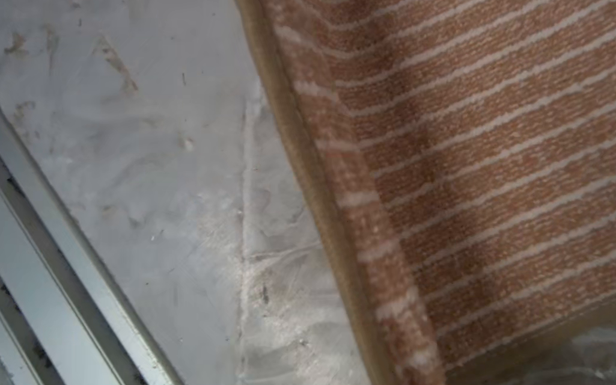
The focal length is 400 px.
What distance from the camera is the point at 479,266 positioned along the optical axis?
0.486ft

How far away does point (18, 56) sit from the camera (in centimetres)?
24.8

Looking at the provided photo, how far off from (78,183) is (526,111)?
20.8 centimetres

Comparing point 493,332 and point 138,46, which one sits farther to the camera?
point 138,46

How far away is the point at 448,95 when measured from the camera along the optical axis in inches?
6.39

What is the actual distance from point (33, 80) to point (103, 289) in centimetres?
10.9

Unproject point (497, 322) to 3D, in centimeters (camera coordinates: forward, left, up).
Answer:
(14.3, -7.3, -4.7)

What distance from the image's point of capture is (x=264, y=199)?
0.19 meters

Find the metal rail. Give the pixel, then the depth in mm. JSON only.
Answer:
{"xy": [50, 313], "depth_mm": 212}

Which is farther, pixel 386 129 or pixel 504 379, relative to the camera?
pixel 386 129

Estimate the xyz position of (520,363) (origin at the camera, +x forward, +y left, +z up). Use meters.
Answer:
(0.139, -0.081, -0.061)

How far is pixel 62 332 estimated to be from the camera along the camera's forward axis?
0.21 meters

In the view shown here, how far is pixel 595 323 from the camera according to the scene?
13.2 centimetres

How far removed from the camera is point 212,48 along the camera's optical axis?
21.1 centimetres

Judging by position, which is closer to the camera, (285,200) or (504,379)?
(504,379)

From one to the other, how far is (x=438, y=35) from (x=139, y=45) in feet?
0.48

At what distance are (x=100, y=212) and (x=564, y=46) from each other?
0.718ft

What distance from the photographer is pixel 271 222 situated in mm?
185

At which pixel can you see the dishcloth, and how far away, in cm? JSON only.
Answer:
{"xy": [548, 107], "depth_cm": 14.9}
